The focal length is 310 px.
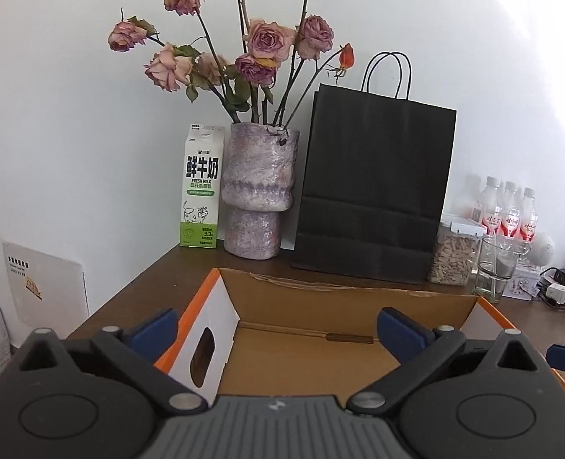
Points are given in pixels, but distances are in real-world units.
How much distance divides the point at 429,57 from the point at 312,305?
1.845 ft

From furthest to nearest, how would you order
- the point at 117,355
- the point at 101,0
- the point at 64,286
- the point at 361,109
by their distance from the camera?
1. the point at 64,286
2. the point at 101,0
3. the point at 361,109
4. the point at 117,355

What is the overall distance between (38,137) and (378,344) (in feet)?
3.126

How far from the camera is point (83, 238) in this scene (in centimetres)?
72.0

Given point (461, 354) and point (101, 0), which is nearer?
point (461, 354)

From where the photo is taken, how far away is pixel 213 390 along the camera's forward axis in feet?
0.763

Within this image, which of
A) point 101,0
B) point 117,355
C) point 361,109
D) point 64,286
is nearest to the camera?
point 117,355

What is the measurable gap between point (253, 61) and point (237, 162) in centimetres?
18.1

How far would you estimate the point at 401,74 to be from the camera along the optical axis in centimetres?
54.5

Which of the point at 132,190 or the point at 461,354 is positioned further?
the point at 132,190

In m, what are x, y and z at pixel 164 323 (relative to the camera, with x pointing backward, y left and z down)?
(-0.119, 0.049, 0.039)

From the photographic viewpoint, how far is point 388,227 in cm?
52.5

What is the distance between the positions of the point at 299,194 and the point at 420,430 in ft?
1.795

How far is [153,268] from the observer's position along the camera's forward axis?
1.553 feet

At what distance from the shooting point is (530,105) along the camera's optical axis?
52.6 centimetres

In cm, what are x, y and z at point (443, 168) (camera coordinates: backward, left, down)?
(-48.1, -27.7, -10.6)

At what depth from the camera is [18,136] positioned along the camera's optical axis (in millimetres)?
663

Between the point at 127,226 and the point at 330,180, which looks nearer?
the point at 330,180

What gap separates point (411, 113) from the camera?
48.4 cm

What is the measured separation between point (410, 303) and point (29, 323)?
122.6 centimetres

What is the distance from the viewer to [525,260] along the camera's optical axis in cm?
56.6

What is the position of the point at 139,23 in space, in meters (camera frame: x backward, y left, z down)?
(-0.402, 0.239, -0.349)

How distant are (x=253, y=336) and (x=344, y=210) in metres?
0.283
